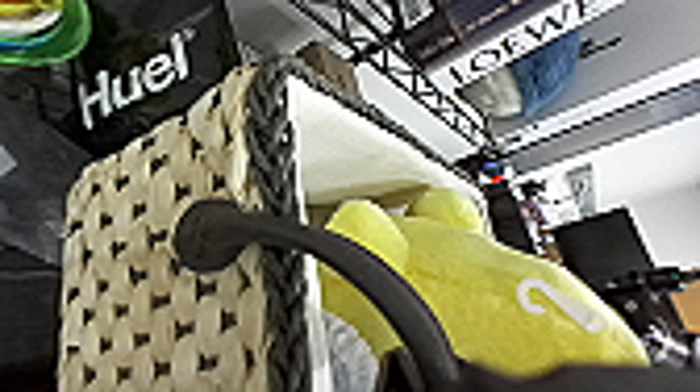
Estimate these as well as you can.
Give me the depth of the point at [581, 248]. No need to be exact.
191 cm
